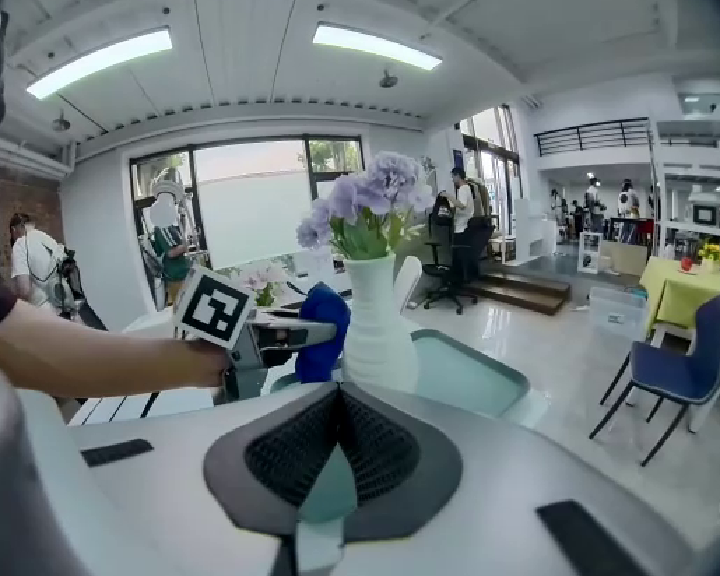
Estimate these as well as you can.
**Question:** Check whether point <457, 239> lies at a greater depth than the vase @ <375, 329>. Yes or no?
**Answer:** yes

